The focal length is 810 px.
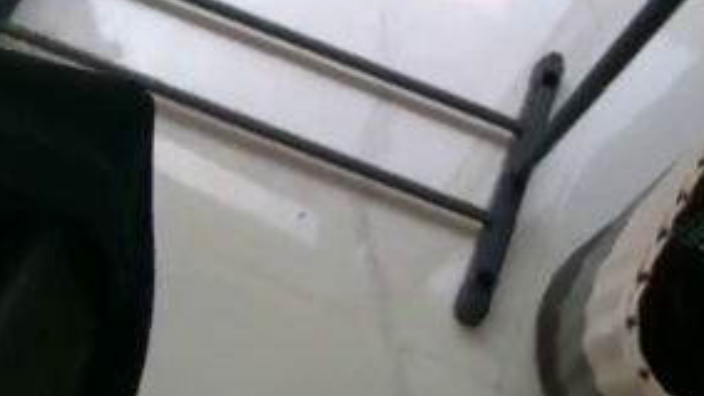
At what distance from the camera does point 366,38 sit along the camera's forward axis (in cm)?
75.3

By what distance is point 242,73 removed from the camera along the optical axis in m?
0.741

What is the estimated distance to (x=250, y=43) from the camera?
29.38 inches

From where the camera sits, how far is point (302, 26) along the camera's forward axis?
0.752 m

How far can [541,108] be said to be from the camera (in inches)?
29.30

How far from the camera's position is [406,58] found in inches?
29.55
